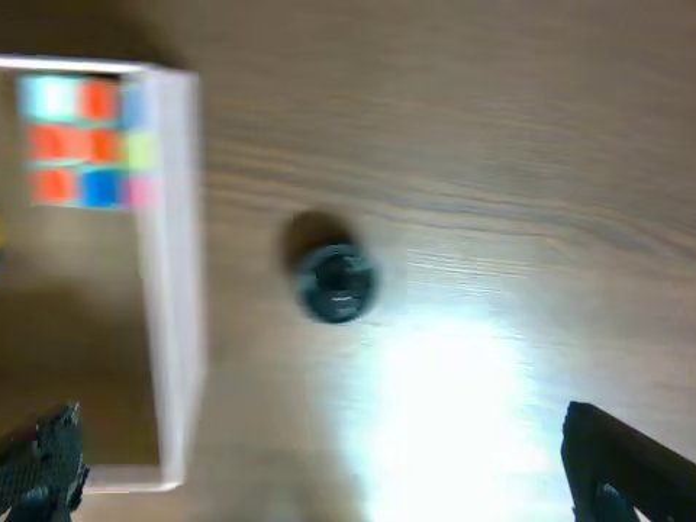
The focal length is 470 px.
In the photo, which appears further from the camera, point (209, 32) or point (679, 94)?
point (679, 94)

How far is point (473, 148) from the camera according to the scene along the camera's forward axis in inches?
11.34

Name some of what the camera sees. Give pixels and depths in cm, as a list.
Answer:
- box wall [173, 261]: 19.6 cm
- cube [80, 142]: 19.9 cm

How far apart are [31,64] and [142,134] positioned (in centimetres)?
4.5

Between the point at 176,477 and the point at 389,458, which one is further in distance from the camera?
the point at 389,458

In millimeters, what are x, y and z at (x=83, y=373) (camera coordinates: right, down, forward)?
(-174, 74, 295)

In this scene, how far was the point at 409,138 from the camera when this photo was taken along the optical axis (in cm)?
28.0

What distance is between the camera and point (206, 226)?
27.8cm

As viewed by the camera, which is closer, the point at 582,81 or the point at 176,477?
the point at 176,477

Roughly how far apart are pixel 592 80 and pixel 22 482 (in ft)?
1.055

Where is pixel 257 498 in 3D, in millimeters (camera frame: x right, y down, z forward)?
(-70, 181, 354)

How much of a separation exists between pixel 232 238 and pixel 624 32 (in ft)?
0.838

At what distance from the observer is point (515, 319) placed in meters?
0.334

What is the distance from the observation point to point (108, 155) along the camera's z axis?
0.203 m

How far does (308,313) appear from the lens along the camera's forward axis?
30.9 cm

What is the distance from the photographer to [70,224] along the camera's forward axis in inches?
10.38

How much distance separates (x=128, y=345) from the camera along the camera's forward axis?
294 millimetres

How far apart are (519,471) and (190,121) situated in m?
0.355
